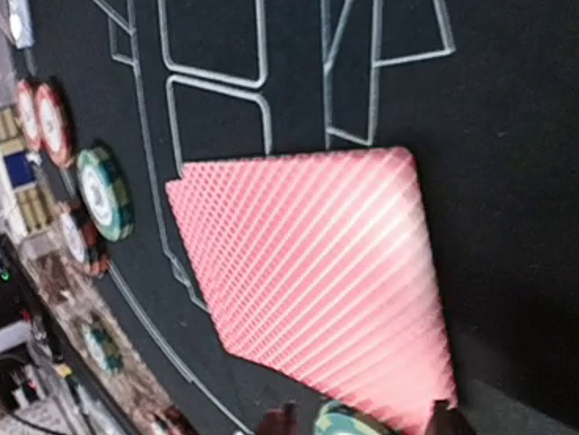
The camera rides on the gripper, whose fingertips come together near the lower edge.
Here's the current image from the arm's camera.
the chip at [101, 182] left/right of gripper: left
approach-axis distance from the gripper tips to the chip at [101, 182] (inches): 4.4
